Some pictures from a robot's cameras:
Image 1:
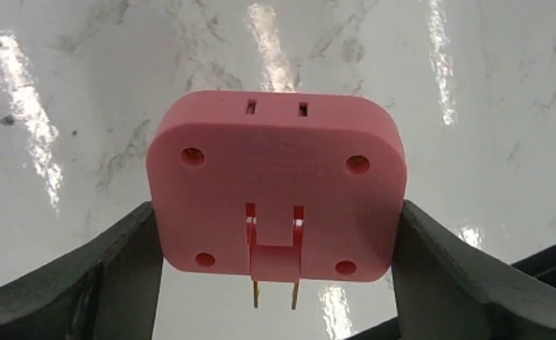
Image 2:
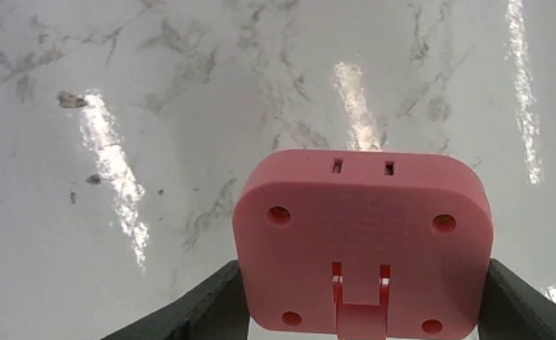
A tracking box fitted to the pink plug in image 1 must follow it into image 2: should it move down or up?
Down.

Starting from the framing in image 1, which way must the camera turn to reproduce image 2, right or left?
Left.

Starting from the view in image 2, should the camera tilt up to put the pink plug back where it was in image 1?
No.

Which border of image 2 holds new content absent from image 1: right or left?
Left.

